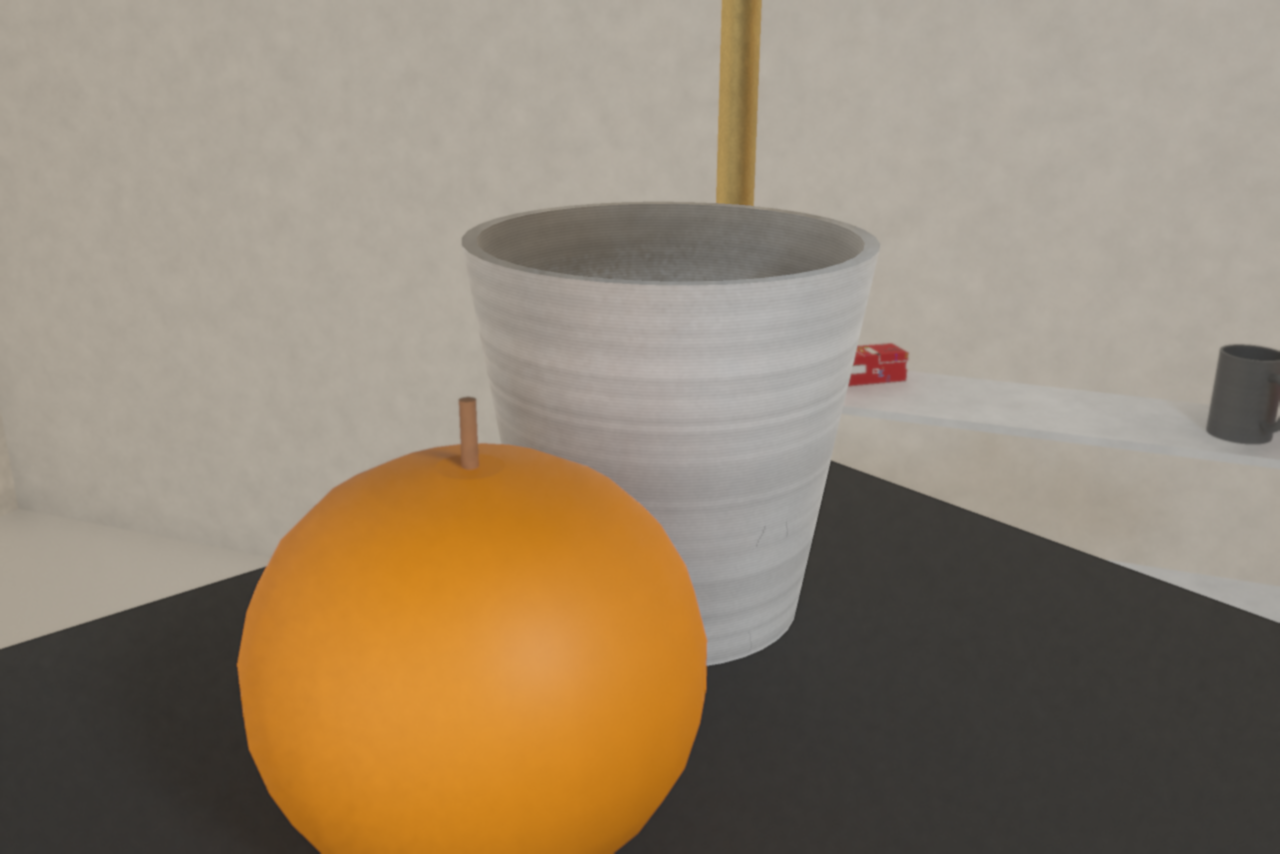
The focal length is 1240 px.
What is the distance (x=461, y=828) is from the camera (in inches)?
6.24

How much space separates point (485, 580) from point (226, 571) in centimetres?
325.2

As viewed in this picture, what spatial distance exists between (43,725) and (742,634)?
0.133m

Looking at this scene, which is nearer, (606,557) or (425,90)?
(606,557)

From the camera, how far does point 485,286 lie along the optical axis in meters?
0.231

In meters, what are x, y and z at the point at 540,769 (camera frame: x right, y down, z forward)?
(-0.013, 0.044, 0.158)

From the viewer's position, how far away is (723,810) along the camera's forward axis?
20.7cm

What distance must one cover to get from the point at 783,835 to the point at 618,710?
0.180 ft

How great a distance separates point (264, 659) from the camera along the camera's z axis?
6.57 inches

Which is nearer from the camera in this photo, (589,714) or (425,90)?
(589,714)

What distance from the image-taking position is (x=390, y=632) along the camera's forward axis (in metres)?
0.157

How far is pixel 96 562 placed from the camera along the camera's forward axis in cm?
326.0

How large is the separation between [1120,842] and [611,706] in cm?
9.5

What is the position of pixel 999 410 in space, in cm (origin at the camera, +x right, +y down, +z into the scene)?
(44.9, -2.1, 155.0)

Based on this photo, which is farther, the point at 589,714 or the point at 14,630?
the point at 14,630

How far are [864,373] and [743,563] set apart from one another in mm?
1425

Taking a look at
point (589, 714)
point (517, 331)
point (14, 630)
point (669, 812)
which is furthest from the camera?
point (14, 630)

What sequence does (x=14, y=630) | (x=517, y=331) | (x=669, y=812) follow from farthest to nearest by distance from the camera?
(x=14, y=630), (x=517, y=331), (x=669, y=812)

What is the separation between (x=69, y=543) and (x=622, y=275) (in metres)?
3.464

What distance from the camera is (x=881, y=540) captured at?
0.307 meters

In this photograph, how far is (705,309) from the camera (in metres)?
0.213

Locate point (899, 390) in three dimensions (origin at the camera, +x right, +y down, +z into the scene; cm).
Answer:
(33.9, -4.8, 162.2)

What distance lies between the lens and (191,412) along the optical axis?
3.232 meters
